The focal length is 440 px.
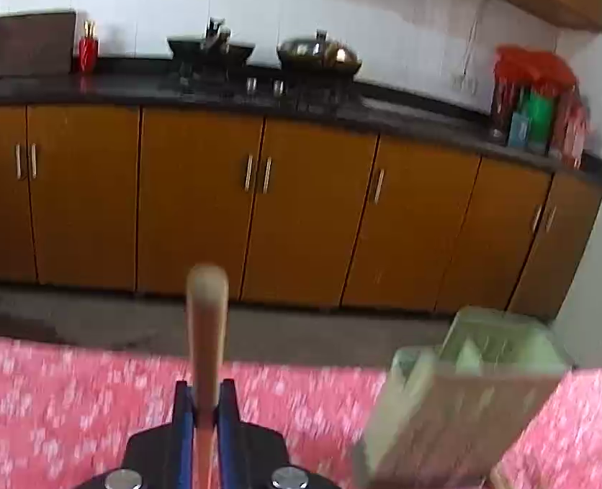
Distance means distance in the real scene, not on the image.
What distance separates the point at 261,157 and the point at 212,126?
179 mm

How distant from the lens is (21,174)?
47.11 inches

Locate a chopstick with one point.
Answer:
(207, 336)

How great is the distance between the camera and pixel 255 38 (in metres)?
1.673

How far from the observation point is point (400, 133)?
1.378 meters

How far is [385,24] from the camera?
1737 millimetres

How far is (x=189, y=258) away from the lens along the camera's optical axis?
1439 millimetres

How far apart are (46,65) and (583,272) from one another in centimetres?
245.8

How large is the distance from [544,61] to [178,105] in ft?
5.496

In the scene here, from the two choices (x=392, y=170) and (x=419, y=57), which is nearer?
(x=392, y=170)

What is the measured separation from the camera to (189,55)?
1349mm

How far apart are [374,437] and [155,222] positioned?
3.931ft

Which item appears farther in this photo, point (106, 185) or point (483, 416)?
point (106, 185)

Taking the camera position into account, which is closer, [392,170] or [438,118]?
[392,170]

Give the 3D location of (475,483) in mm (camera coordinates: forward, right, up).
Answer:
(324, 164, -198)

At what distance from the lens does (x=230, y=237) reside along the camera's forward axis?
1.432 metres

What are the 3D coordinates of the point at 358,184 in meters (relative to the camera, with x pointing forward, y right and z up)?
(1.429, 0.190, 0.195)

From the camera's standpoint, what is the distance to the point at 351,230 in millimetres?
1497
